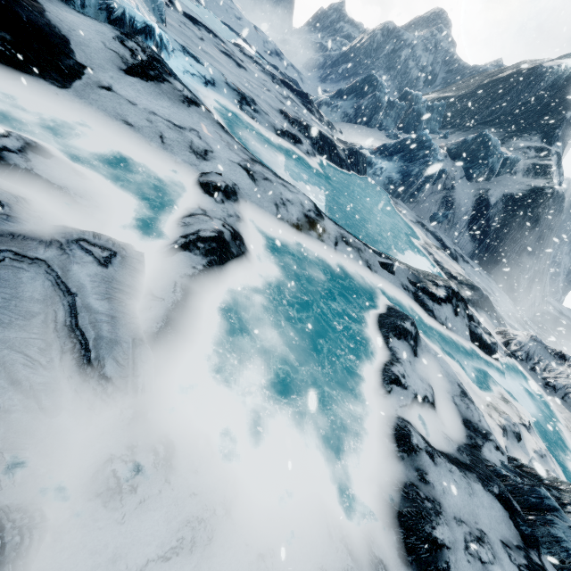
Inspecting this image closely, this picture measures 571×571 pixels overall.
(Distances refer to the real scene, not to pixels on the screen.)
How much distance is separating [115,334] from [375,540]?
11.6 ft

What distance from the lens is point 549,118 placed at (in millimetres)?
39031

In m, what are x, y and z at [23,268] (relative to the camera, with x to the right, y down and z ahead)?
(-2.42, -0.15, 2.63)

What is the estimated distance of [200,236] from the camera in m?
4.39

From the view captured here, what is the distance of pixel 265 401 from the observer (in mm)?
3729

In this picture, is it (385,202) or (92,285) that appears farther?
(385,202)

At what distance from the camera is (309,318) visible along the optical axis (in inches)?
221

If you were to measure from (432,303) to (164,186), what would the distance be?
29.3 feet

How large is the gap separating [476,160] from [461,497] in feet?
124

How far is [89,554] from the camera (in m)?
1.88

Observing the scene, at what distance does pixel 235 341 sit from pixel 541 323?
127 feet

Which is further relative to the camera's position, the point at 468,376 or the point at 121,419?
the point at 468,376

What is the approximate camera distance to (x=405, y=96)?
4106 centimetres

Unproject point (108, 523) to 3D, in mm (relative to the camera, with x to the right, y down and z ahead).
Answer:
(-1247, 1674, 2010)

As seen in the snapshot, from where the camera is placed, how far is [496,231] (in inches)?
1194

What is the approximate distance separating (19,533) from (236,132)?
445 inches

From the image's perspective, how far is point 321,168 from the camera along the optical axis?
1553 cm

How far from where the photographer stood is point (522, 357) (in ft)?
43.2

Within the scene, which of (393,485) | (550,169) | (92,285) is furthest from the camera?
(550,169)

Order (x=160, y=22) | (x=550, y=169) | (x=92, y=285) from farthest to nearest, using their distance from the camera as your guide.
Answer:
(x=550, y=169) > (x=160, y=22) > (x=92, y=285)

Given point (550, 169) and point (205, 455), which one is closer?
point (205, 455)

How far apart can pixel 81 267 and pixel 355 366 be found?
4.60 meters

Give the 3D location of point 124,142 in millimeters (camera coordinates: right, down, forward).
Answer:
(-3008, -2674, 5332)
